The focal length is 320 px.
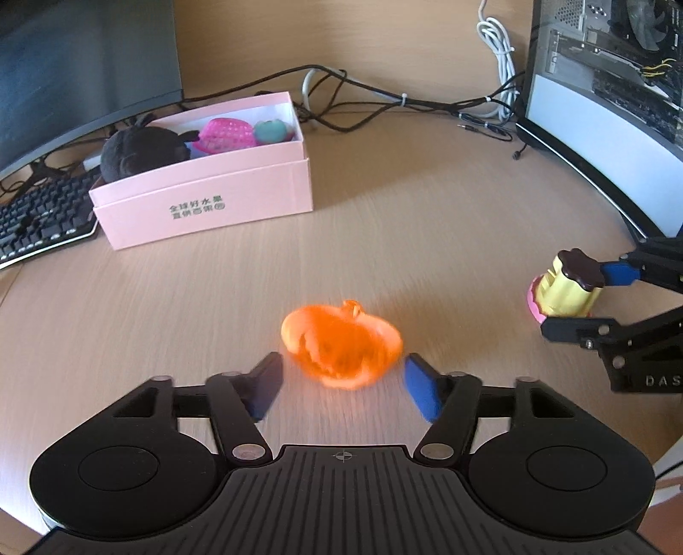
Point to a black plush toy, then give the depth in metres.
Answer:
(141,152), 0.212 metres

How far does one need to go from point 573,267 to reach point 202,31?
0.552 metres

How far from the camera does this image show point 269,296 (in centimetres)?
21.1

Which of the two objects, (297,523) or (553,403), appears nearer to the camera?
(297,523)

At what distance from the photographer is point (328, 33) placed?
38.0 cm

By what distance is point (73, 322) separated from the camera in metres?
0.192

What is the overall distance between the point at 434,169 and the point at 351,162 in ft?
0.312

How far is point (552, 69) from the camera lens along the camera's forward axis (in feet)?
1.127

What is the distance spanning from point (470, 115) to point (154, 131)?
1.549 ft

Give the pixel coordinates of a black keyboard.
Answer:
(43, 222)

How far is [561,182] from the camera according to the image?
0.336 m

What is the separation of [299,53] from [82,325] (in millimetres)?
462

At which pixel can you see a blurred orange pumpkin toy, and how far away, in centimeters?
(341, 346), 14.3 centimeters

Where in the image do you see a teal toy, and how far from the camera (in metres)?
(270, 129), 0.321 metres

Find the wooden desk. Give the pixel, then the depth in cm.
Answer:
[427, 205], 28.4 cm

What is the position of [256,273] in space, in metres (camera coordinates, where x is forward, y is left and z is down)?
(0.227, 0.062, -0.006)

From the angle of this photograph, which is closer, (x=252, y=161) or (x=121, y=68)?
(x=252, y=161)

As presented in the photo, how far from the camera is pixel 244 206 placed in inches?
10.06

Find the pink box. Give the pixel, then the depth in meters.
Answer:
(205, 192), 0.235 meters

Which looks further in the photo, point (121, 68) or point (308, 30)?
point (308, 30)

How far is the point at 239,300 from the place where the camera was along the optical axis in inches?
8.22

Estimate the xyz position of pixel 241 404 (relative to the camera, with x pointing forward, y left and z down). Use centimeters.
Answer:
(8.0, 2.8, 3.4)

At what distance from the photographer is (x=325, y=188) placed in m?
0.305
